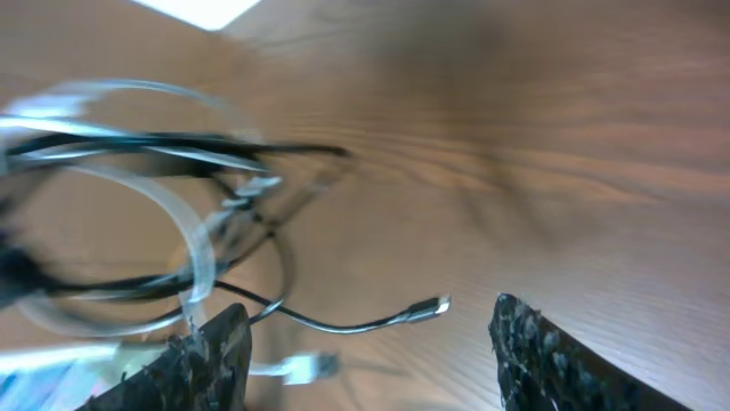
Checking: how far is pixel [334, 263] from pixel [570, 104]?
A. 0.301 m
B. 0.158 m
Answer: A. 0.301 m
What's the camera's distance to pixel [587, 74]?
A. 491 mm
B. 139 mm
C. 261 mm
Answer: C. 261 mm
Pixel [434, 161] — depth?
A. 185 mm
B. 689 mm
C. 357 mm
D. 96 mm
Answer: C. 357 mm
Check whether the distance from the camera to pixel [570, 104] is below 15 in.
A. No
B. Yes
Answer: B. Yes
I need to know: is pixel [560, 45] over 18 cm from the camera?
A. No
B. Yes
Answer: B. Yes
